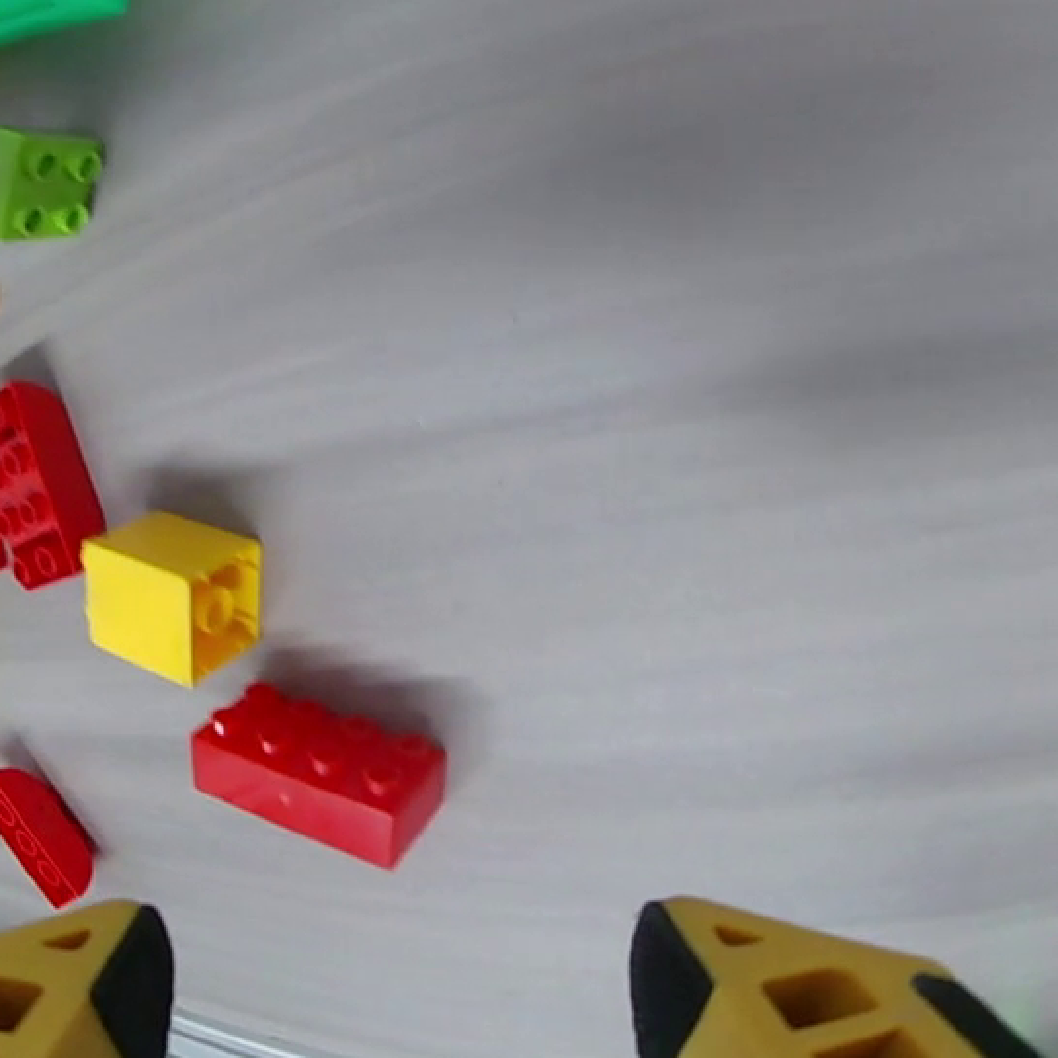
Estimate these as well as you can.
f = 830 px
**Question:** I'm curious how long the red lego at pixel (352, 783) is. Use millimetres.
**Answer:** ~64 mm

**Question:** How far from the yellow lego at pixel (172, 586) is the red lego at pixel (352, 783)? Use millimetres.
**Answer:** ~66 mm

